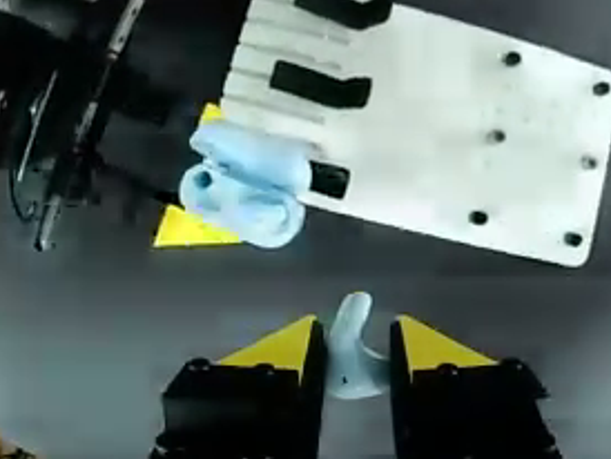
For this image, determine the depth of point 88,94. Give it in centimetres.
Estimated at 19 cm.

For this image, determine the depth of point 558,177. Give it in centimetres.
Estimated at 32 cm.

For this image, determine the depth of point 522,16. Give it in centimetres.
Estimated at 31 cm.

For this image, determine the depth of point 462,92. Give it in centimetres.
Estimated at 32 cm.

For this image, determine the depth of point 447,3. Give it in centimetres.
Estimated at 32 cm.

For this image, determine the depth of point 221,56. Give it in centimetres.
Estimated at 33 cm.

